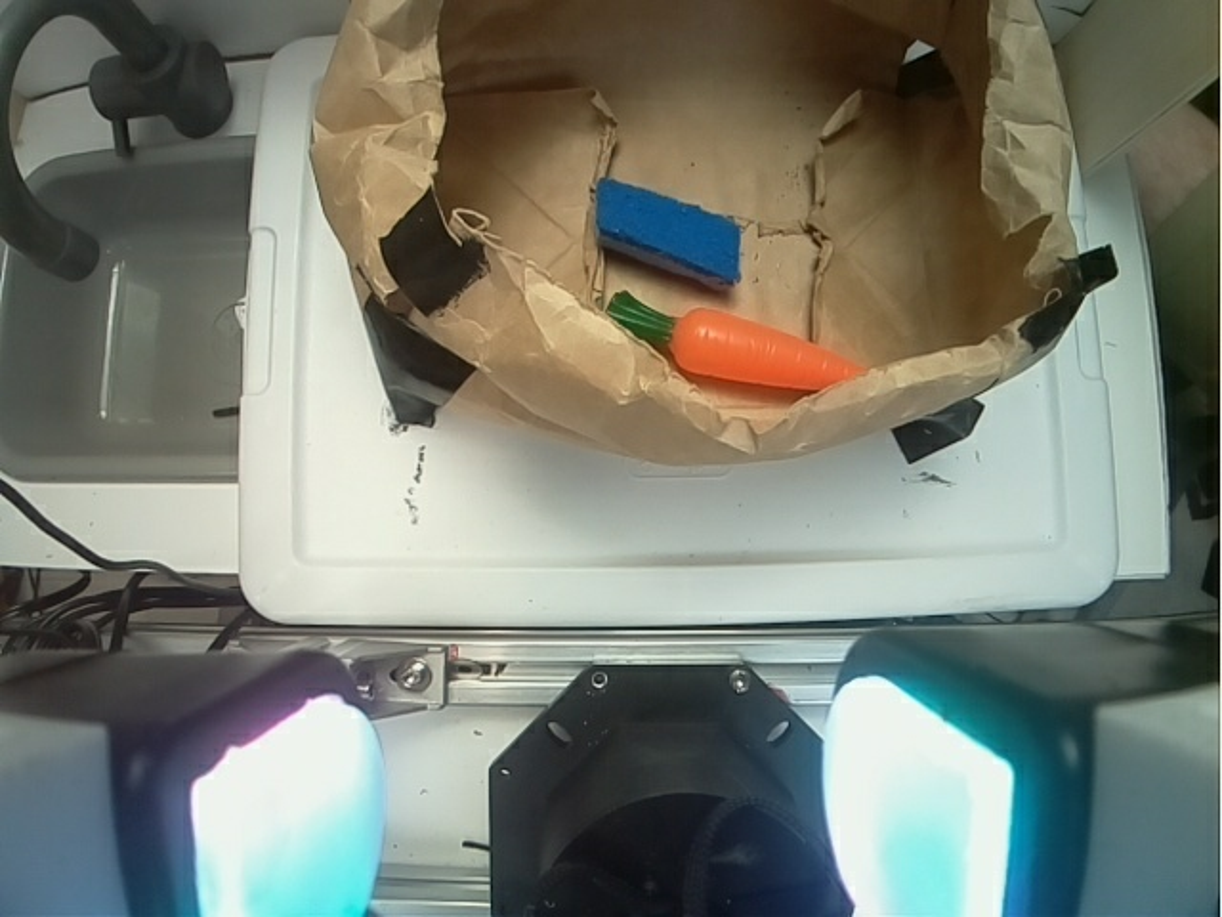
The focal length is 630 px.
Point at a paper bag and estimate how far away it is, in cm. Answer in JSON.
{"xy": [571, 373], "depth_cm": 17.1}
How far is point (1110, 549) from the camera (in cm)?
28.0
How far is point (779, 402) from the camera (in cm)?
28.3
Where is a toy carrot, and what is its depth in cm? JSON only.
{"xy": [764, 352], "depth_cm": 27.0}
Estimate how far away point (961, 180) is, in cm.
26.7
